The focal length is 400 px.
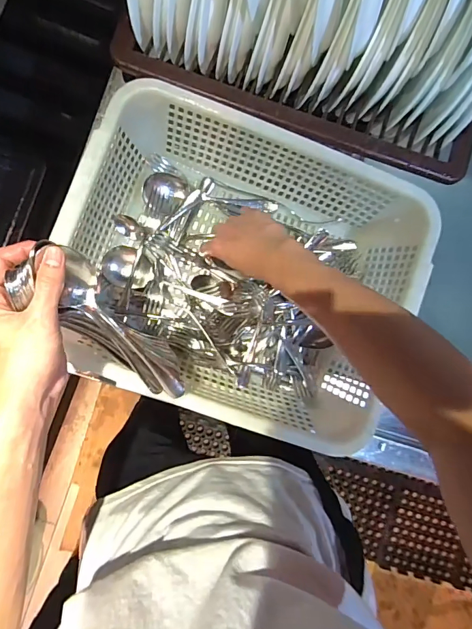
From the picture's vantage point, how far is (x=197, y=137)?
20.38 inches

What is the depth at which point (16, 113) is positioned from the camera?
671 millimetres

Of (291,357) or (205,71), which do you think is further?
(291,357)

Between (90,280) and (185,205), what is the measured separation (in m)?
0.266

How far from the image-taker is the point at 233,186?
582 millimetres

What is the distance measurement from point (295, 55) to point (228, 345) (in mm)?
375

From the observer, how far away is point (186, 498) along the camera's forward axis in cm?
46.5

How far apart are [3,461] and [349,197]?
0.491 m

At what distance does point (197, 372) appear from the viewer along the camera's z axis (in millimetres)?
547

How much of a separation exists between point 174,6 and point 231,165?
198mm

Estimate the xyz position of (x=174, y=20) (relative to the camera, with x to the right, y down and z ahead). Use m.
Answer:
(-0.071, -0.342, 0.435)

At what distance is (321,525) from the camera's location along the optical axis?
449mm

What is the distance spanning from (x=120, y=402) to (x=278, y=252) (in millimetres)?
1082

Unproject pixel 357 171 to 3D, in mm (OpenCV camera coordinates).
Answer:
(152, -180, 490)

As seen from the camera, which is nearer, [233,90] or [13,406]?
[13,406]

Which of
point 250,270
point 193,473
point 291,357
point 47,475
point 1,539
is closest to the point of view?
point 1,539

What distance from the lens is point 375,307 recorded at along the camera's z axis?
34.5cm

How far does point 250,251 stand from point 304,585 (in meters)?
0.320

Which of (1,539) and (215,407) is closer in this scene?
(1,539)

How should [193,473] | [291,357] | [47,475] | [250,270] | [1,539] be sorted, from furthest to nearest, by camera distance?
[47,475] → [291,357] → [193,473] → [250,270] → [1,539]

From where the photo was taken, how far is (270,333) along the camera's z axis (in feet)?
1.877

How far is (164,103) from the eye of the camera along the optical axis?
18.43 inches

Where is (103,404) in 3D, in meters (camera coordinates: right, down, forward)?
(-0.445, 0.298, 1.338)
